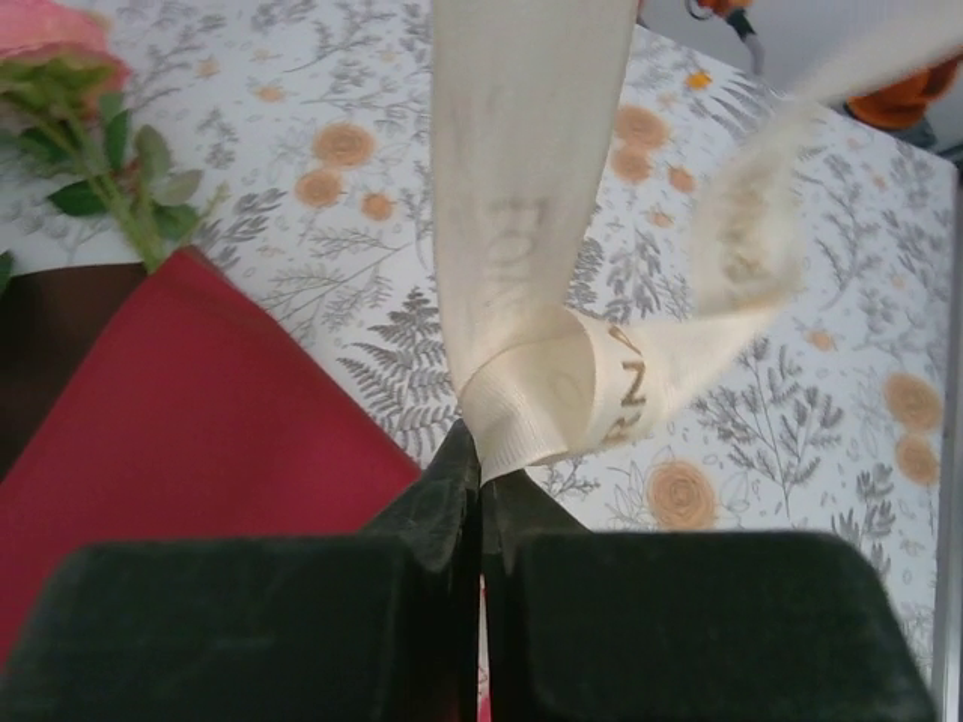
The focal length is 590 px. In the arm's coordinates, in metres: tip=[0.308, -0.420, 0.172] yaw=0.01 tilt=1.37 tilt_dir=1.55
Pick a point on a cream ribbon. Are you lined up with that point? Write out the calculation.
Cream ribbon: pixel (552, 382)
Spot straight below the gripper: (480, 436)
Offset right in the picture ≈ 0.010 m
Offset up in the picture ≈ -0.002 m
Picture right, in the arm's axes = (cos(yaw), sin(yaw)) = (cos(0.01), sin(0.01)) = (1.000, 0.010)
Picture up, in the arm's axes = (-sin(yaw), cos(yaw)) = (-0.010, 1.000)
Move = offset right × picture right + offset up × picture up = 0.010 × (1.000, 0.010) + (-0.002) × (-0.010, 1.000) = (0.010, -0.002) m
Target = tip + move = (0.308, -0.420) + (0.010, -0.002) = (0.318, -0.422) m
Length of the move = √(0.010² + (-0.002)²) = 0.010 m
Lined up (within 0.02 m)? 0.010 < 0.02, so yes
